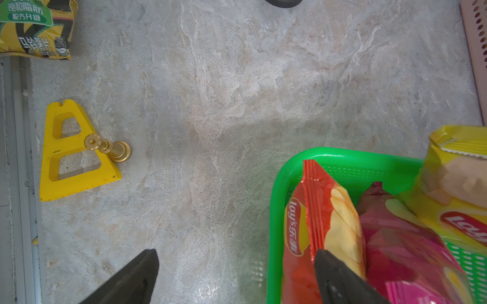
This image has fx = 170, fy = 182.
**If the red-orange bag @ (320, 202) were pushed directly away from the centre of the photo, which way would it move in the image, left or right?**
right

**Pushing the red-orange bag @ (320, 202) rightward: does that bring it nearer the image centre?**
no

